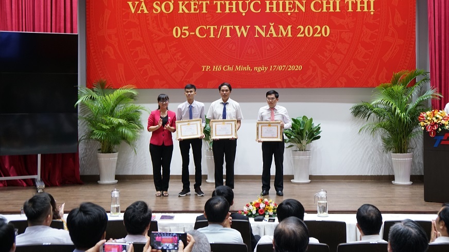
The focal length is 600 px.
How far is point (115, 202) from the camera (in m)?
6.29
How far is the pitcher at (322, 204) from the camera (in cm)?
596.0
